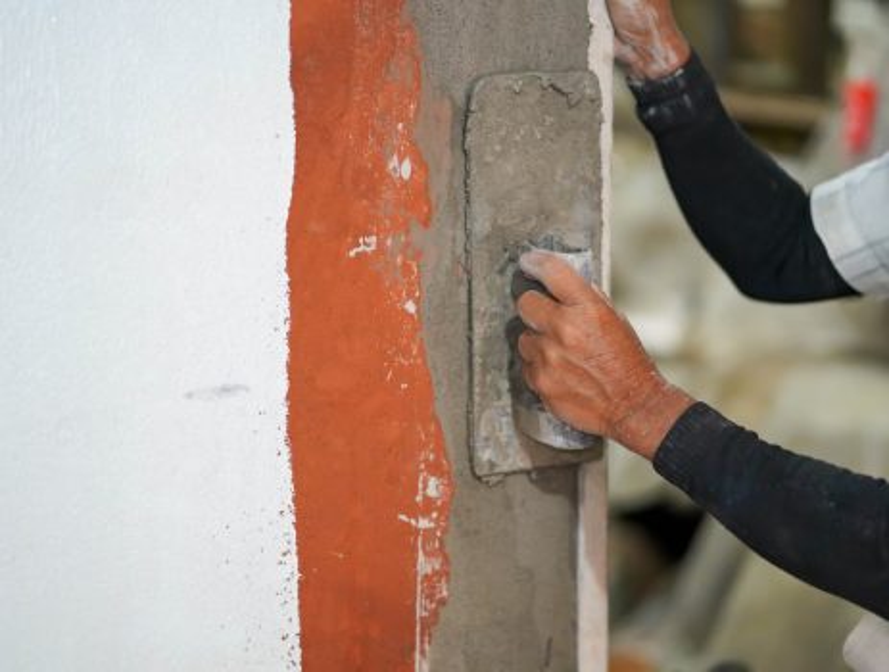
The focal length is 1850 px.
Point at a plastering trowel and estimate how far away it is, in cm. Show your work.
Pixel: (515, 221)
Endpoints: (511, 471), (538, 75)
Apparent span = sqrt((538 - 511)^2 + (471 - 75)^2) = 397 px
Real span ≈ 28.5 cm
Depth = focal length * real span / apparent span = 1850 * 28.5 / 397 = 132.8 cm
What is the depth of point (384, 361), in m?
1.307
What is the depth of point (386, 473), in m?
1.326
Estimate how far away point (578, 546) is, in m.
1.411
